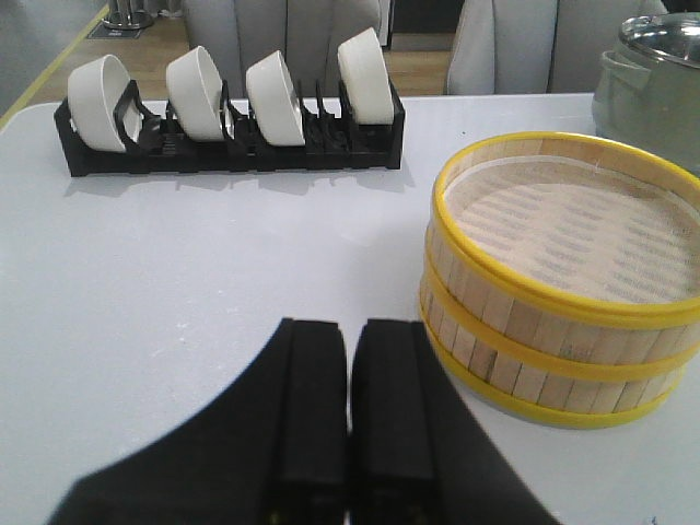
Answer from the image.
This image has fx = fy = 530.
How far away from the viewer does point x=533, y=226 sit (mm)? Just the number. 434
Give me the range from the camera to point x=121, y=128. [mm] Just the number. 635
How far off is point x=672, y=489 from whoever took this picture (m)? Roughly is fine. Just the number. 0.36
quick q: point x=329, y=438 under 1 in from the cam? No.
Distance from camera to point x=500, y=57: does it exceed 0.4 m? Yes.
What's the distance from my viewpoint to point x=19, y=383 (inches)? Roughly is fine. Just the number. 16
